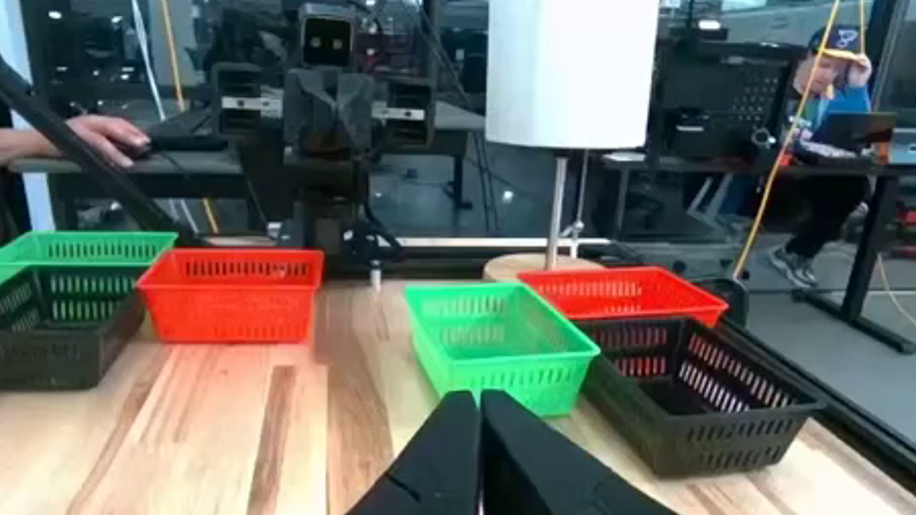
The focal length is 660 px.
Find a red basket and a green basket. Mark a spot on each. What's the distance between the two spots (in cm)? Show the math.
Red basket: at (229, 296), depth ≈ 55.8 cm
Green basket: at (495, 342), depth ≈ 55.9 cm
Gap in the image plane ≈ 23.0 cm
Depth gap = 55.9 − 55.8 = 0.1 cm
Total distance = √(gap in the image plane² + depth gap²) = √(23.0² + 0.1²) = 23.0 cm
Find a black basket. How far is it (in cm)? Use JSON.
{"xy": [689, 422], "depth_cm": 39.5}
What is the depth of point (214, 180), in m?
1.103
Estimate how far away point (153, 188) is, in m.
1.087
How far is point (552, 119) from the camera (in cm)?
59.1
